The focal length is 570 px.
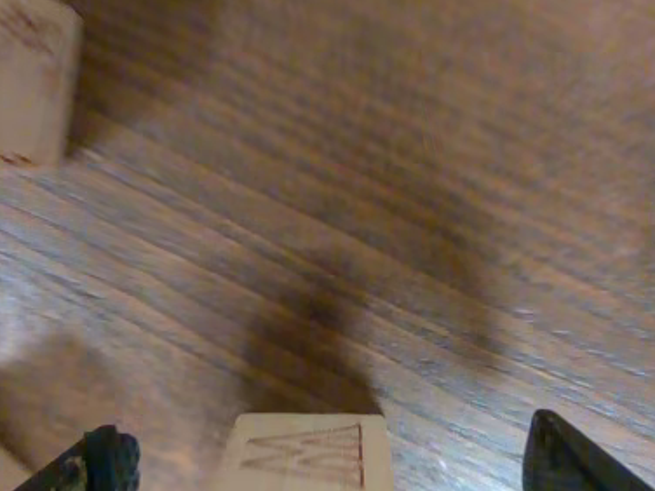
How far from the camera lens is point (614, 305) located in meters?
0.11

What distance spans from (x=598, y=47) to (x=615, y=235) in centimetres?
3.4

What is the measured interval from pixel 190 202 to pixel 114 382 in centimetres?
4.2

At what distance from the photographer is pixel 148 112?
10.7 cm

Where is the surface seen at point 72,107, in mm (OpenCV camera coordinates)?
(-49, -27, 108)

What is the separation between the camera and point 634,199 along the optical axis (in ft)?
0.34

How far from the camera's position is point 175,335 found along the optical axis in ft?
0.37

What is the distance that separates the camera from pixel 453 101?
0.10 meters

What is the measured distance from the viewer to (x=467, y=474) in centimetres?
11.5

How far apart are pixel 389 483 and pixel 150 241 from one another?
6.3cm

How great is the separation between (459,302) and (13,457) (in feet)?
0.33

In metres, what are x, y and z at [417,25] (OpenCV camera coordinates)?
(0.016, -0.039, 0.102)

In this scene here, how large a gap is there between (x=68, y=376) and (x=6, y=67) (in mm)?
63

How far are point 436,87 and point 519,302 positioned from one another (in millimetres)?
43

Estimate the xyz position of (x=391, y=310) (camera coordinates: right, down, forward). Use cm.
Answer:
(1.2, 1.3, 11.1)

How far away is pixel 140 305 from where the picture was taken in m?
0.11

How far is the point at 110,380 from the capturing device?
0.381 ft

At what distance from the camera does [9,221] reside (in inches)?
4.41
